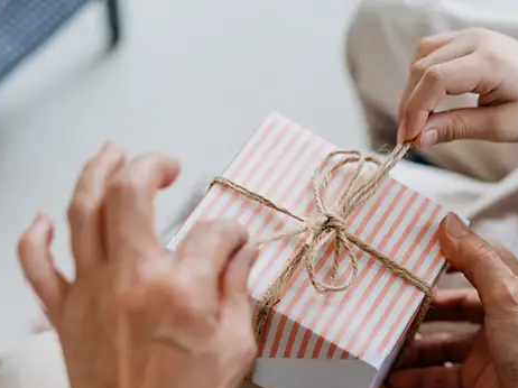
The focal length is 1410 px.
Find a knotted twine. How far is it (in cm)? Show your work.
Position in the image: (330, 231)
Edge pixels: (258, 341), (401, 144)
Size in pixels = sqrt((401 - 258)^2 + (341 - 144)^2) = 243 px
Real size ≈ 12.0 cm
Distance from the camera = focal length * real size / size in pixels = 1410 * 12.0 / 243 = 69.6 cm
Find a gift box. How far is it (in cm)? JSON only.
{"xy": [326, 265], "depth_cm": 69.0}
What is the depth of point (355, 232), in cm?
69.9
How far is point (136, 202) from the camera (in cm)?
61.8
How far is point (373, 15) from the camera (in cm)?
88.0
